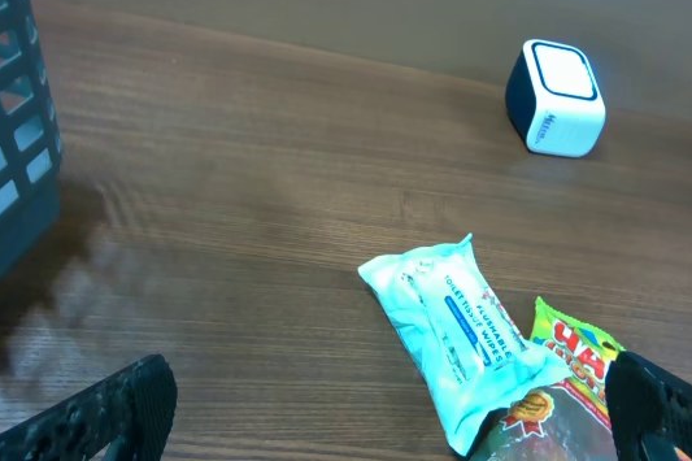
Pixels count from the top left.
[request] From the tips of the fingers, how far forward along the approach axis is the grey plastic basket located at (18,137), in inches? A rough figure will do. Say it as you would aloud.
[reply] Six inches
[request] How far would the fingers have to move in a straight line to touch the teal packet, in inches? A rough figure will do. Say it as you would aloud.
[reply] Five inches
[request] Which way and how far, horizontally and vertically, to line the fingers up with the grey plastic basket, in inches? A rough figure will do. Say it as you would aloud.
[reply] Left by eight inches, up by one inch
